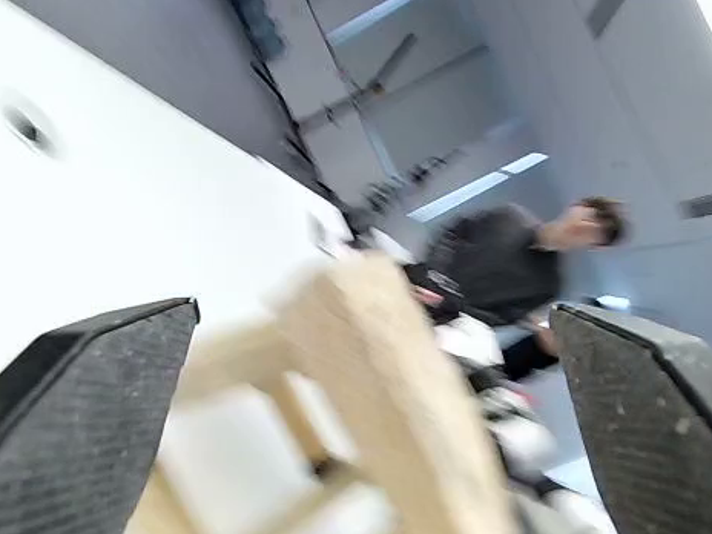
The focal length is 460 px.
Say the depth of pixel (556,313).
9.5 cm
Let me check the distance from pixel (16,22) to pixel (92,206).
19.4 cm
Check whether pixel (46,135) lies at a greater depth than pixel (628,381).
yes
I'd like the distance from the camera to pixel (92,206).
44.6 cm
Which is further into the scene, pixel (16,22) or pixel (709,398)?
pixel (16,22)
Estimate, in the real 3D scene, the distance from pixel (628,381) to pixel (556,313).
2.9 cm
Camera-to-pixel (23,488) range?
5.4 cm
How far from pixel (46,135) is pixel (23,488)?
46.7 cm
